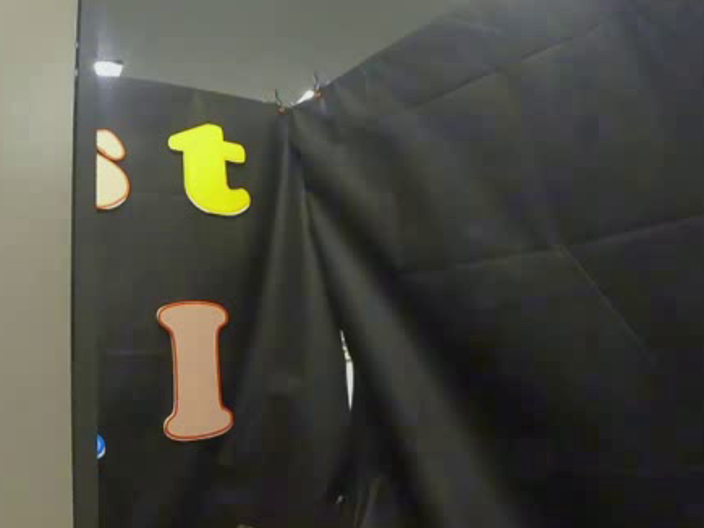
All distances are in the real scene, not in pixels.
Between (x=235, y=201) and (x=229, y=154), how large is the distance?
6.11 inches

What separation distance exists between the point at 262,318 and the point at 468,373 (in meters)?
0.540

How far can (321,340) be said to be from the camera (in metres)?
1.240

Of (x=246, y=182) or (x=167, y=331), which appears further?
(x=246, y=182)

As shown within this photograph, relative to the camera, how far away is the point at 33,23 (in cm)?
29.1

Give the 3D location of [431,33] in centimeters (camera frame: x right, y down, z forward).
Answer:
(23.9, -57.6, 109.0)

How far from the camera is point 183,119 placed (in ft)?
4.206

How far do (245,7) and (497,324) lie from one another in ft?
3.924

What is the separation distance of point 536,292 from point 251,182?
81.0 centimetres

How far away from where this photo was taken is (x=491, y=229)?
37.96 inches

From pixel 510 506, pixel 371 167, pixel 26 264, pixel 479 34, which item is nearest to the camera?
pixel 26 264

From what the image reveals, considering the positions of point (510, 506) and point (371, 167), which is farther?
point (371, 167)

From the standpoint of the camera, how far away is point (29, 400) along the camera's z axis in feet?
0.763

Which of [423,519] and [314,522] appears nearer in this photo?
[423,519]

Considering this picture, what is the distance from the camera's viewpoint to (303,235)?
135.2 centimetres

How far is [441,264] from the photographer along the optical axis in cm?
104.3

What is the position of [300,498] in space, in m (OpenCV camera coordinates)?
(-0.081, 0.620, 1.132)

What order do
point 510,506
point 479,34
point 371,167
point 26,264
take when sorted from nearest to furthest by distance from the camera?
point 26,264 < point 510,506 < point 479,34 < point 371,167

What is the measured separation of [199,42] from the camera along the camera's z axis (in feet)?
4.446

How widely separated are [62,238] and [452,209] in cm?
86.0

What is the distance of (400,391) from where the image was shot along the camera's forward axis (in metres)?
1.071

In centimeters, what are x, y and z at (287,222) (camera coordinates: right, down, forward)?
(-16.6, -12.0, 135.4)

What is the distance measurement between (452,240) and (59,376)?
2.853 feet
